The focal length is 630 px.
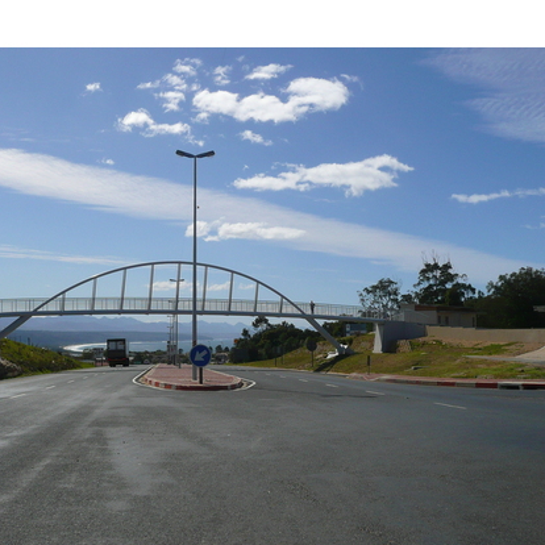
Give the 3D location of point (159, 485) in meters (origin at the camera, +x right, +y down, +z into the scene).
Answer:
(-1.30, 2.46, 7.09)

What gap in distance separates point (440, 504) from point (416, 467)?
6.23 ft

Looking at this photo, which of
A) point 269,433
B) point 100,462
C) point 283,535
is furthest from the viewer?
point 269,433

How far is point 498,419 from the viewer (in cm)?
1342

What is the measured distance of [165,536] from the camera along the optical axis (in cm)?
516

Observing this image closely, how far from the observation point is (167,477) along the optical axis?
7.52 meters

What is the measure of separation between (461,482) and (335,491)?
161cm

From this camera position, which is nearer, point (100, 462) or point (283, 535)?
point (283, 535)

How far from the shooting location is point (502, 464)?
27.7ft

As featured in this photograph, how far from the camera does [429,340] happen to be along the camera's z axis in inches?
2641

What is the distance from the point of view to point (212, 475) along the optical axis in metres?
7.66

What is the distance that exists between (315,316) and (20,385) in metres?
54.6

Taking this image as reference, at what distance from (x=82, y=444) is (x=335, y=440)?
4.21 m

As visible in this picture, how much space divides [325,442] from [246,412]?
514cm

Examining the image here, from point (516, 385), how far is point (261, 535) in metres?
22.7

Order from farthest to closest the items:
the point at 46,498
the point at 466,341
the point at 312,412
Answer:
the point at 466,341, the point at 312,412, the point at 46,498

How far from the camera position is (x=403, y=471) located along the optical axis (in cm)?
795

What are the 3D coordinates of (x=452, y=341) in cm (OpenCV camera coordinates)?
(1825, 708, 6461)

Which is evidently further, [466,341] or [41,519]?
[466,341]

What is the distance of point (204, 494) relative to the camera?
6683mm

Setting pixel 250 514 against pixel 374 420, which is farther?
pixel 374 420

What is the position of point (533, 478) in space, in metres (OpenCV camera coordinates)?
(3.13, 2.47, 7.56)

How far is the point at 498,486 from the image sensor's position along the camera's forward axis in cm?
716
